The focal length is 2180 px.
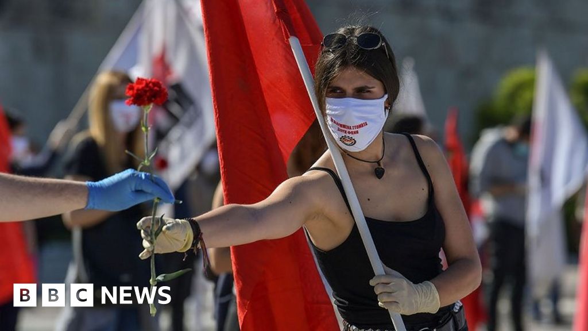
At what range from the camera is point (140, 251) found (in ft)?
36.4

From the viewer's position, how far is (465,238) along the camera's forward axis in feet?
22.6

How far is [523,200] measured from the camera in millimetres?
18062

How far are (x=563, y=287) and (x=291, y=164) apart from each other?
17.7m

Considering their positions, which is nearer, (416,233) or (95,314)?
(416,233)

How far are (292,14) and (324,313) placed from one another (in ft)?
3.55

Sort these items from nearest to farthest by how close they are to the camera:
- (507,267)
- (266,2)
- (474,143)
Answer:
(266,2), (507,267), (474,143)

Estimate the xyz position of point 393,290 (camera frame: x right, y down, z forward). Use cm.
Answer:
(28, 36, 626)

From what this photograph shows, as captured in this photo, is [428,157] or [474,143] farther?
[474,143]

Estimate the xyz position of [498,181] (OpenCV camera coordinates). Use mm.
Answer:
(1686, 135, 18031)

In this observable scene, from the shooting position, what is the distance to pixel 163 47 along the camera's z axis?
16.1m

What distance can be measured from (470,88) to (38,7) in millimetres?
10295

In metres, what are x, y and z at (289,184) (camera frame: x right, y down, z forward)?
(-0.01, 0.06, 6.36)

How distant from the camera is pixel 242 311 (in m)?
7.28

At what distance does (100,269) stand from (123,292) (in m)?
0.17

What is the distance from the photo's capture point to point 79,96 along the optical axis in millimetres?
33187

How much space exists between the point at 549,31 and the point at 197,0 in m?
25.7

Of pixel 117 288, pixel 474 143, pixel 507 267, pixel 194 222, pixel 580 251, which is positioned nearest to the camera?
pixel 194 222

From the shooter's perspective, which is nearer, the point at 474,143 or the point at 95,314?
the point at 95,314

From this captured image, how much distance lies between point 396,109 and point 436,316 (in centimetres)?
105

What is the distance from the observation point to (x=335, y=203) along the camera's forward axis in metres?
6.46

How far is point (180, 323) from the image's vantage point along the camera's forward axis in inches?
587

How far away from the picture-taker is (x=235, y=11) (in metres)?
7.68
